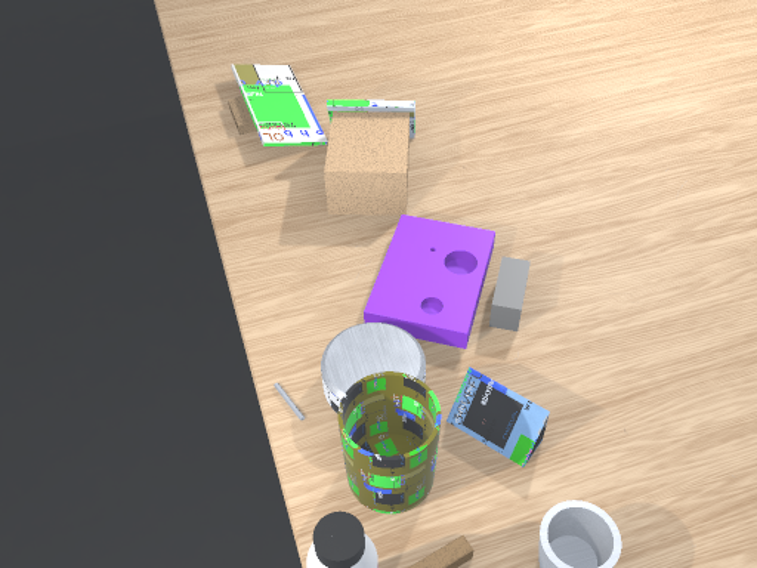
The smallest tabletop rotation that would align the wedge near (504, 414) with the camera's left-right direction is 37 deg.
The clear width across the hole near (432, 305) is 2 cm.
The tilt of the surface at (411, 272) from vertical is 90 deg.
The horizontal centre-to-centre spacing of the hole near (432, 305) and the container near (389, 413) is 15 cm.
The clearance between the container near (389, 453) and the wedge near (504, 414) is 3 cm.
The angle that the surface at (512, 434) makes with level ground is 54 deg.
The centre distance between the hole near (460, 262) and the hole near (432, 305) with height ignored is 6 cm.
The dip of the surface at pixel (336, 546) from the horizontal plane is 0 deg.
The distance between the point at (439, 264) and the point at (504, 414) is 17 cm.
